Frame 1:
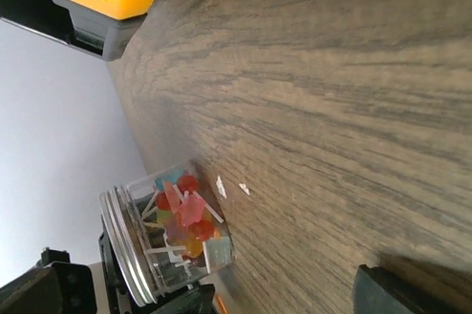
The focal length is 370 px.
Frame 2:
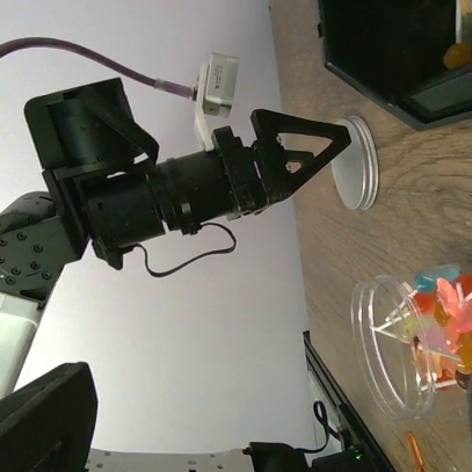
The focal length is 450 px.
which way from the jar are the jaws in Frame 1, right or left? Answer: Right
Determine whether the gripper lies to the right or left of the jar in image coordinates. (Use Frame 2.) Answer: Left
